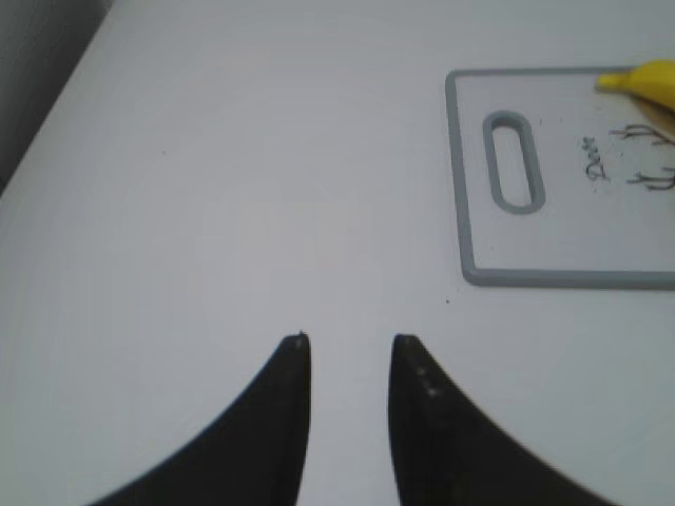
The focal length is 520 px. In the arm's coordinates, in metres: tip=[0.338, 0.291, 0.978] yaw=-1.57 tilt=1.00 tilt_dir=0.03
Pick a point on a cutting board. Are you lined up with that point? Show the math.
Cutting board: pixel (547, 276)
Going straight down, the gripper lands: below the image
Gap right in the image ≈ 0.136 m
Gap up in the image ≈ 0.155 m
Image right, in the arm's axes = (cos(yaw), sin(yaw)) = (cos(-1.57), sin(-1.57)) = (0.001, -1.000)
Image up, in the arm's axes = (-sin(yaw), cos(yaw)) = (1.000, 0.001)
Move = gap right * image right + gap up * image up = 0.136 * (0.001, -1.000) + 0.155 * (1.000, 0.001) = (0.155, -0.136) m
Target = tip + move = (0.338, 0.291) + (0.155, -0.136) = (0.493, 0.155) m
Distance to move = sqrt(0.155^2 + (-0.136)^2) = 0.206 m
Lined up (within 0.02 m)? 0.206 >= 0.02, so no
